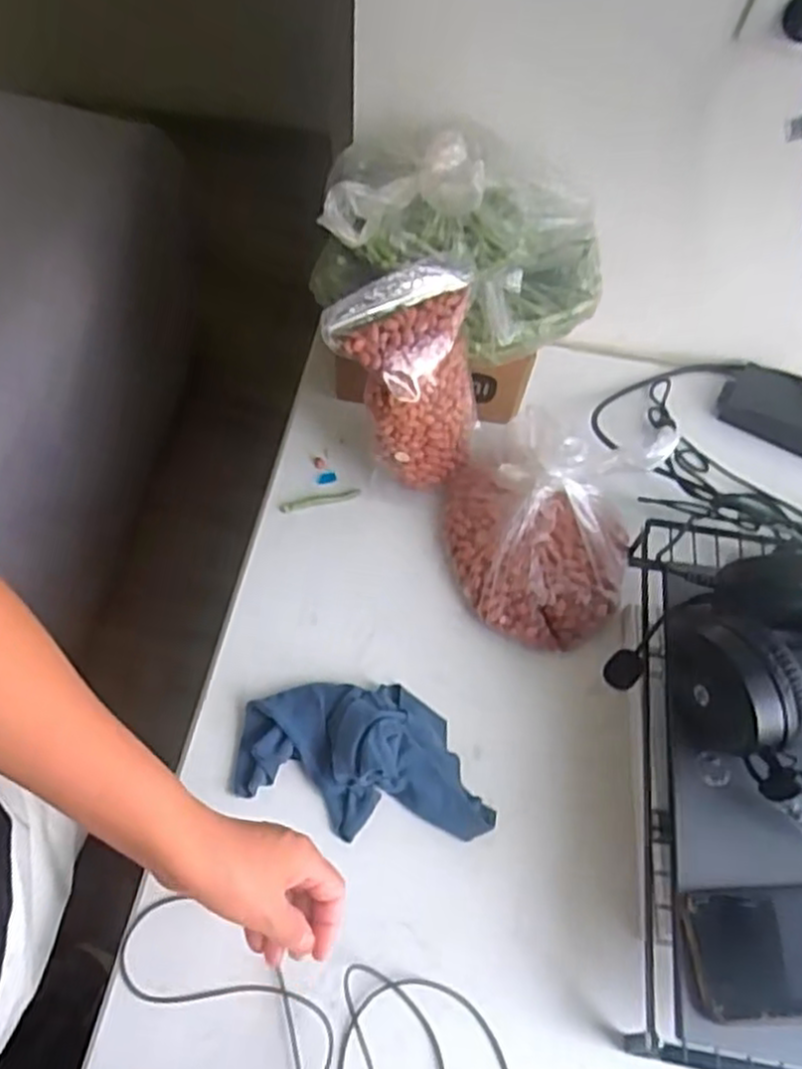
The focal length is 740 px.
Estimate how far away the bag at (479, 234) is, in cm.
69.2
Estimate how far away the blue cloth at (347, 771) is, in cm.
62.2
